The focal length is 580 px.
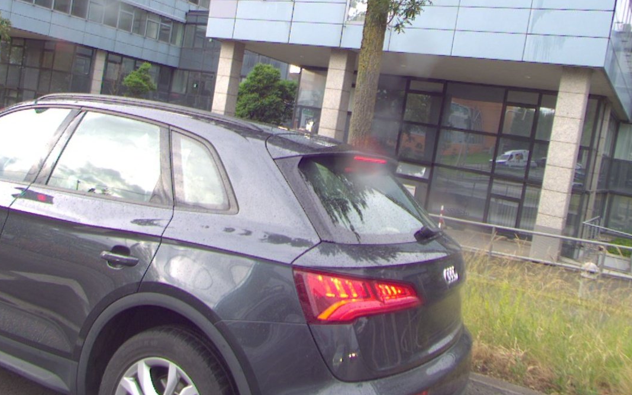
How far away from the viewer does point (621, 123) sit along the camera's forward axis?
2909cm

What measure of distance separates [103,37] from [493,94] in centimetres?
2570

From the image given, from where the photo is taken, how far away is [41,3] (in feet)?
127

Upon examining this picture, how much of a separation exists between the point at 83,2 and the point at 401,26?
37821 millimetres

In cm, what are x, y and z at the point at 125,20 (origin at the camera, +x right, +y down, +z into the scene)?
(-1448, -1288, 4259)

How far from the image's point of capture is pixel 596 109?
2316cm

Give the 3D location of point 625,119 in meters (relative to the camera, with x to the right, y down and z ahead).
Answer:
(14.55, -3.60, 28.37)

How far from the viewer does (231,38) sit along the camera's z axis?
21716mm

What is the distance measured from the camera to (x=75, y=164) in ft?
9.80

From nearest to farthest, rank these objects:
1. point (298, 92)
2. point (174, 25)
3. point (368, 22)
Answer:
point (368, 22) → point (298, 92) → point (174, 25)

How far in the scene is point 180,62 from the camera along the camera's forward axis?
43234 mm

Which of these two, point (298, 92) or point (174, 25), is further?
point (174, 25)

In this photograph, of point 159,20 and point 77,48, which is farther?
point 159,20

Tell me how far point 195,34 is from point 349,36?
26.2 meters

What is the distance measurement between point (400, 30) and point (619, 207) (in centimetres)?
2704

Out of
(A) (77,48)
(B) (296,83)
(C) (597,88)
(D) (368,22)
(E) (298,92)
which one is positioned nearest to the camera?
(D) (368,22)

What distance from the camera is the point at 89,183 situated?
3264 mm

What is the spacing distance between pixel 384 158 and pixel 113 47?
38.5 meters

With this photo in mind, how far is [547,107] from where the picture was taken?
25904 millimetres

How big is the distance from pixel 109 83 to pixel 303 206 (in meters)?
39.6

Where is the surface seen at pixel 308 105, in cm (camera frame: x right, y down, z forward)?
(-41, -446, 2914)

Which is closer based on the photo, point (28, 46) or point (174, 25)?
point (28, 46)

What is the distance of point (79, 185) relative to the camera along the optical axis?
10.3 feet
